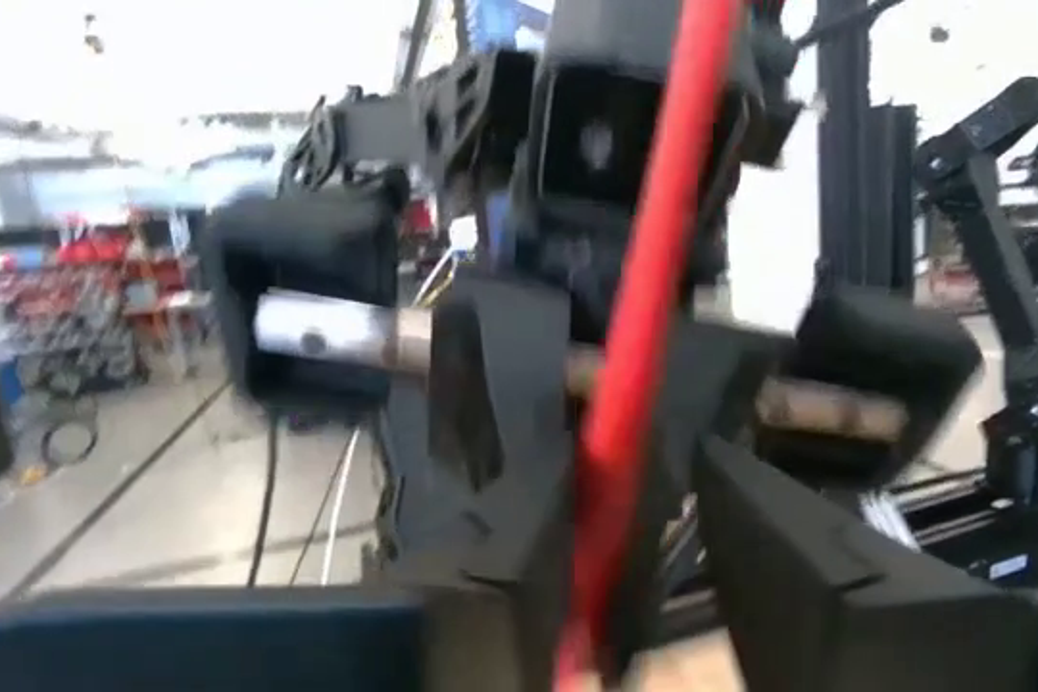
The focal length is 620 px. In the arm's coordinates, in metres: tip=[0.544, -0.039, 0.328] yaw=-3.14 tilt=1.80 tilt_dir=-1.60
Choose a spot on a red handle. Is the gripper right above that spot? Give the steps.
Red handle: at (633, 366)
Spot straight below the gripper: (645, 521)
Error right in the picture ≈ 0.001 m
Error up in the picture ≈ -0.008 m (measured in the arm's xy plane; from this camera angle, the point appears above the landing spot)
Picture right, in the arm's axes = (cos(yaw), sin(yaw)) = (cos(-3.14), sin(-3.14)) = (-1.000, -0.002)
Picture up, in the arm's axes = (-sin(yaw), cos(yaw)) = (0.002, -1.000)
Move = error right × picture right + error up × picture up = 0.001 × (-1.000, -0.002) + (-0.008) × (0.002, -1.000) = (-0.001, 0.008) m
Target = tip + move = (0.544, -0.039) + (-0.001, 0.008) = (0.543, -0.031) m
Length of the move = √((-0.001)² + 0.008²) = 0.008 m
Lined up (within 0.02 m)? 0.008 < 0.02, so yes
